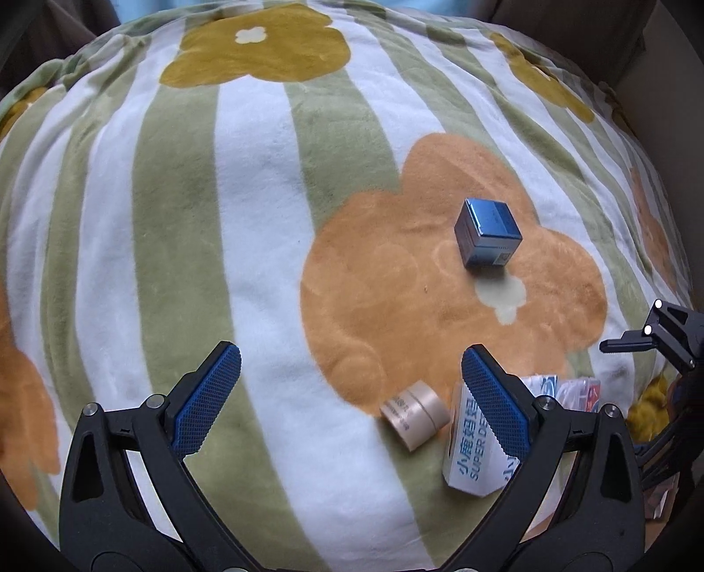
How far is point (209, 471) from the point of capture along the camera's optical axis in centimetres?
11.2

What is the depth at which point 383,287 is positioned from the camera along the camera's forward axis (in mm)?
173

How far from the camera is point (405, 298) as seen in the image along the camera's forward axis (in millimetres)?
171

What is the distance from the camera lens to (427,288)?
0.572ft

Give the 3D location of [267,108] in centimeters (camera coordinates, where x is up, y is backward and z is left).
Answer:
(13.9, -19.9, 7.5)

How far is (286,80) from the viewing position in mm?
221

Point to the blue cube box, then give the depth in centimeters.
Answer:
[486,233], 16.0 centimeters

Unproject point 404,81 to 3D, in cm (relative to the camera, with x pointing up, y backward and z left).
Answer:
(20.7, -24.6, -5.7)

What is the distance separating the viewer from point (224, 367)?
8.8cm

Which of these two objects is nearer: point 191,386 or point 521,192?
point 191,386

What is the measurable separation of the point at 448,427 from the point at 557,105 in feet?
1.727

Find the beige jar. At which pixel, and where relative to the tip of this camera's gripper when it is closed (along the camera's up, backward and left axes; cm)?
(416,414), offset (-4.1, 0.7, -3.3)

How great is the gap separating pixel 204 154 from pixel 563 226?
1.091ft

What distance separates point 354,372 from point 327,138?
6.76 inches

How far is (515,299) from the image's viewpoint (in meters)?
0.176

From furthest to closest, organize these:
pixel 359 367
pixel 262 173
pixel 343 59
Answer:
pixel 343 59 > pixel 262 173 > pixel 359 367

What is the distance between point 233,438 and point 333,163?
200 millimetres

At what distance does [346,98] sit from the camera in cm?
21.9

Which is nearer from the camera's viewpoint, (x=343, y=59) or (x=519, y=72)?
(x=343, y=59)
